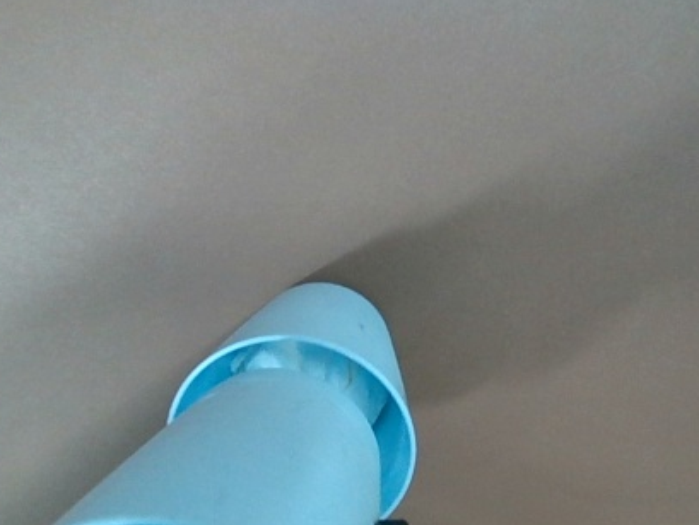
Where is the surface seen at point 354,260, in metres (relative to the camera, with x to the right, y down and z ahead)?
(0.003, 0.000, 0.263)

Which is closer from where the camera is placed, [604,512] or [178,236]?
[178,236]

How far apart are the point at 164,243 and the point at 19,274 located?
6.0cm

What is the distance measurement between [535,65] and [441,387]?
133mm

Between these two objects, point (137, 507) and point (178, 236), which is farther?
point (178, 236)

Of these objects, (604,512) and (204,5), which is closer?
(204,5)

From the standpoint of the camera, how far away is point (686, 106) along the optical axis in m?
0.237

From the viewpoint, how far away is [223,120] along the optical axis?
0.252 meters

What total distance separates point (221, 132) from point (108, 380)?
11.5 centimetres

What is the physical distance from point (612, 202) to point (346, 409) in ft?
0.466

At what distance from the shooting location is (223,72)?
0.247m

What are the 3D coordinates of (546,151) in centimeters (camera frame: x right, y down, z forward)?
(7.4, -4.2, 24.6)

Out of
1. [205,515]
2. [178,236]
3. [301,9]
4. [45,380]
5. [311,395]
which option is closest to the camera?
[205,515]

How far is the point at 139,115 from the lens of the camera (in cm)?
25.3

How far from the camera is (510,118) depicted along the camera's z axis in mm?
244

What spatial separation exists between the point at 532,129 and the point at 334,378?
0.399ft

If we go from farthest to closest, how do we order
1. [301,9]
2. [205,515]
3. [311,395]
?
[301,9] > [311,395] > [205,515]

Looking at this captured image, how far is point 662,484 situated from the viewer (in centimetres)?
28.4

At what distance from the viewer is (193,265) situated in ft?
0.878

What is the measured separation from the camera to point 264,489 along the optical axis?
0.124 m

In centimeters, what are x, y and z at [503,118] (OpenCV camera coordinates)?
(5.7, -5.3, 24.5)

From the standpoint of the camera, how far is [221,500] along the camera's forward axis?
0.118 m

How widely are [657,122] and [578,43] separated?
4.2 centimetres
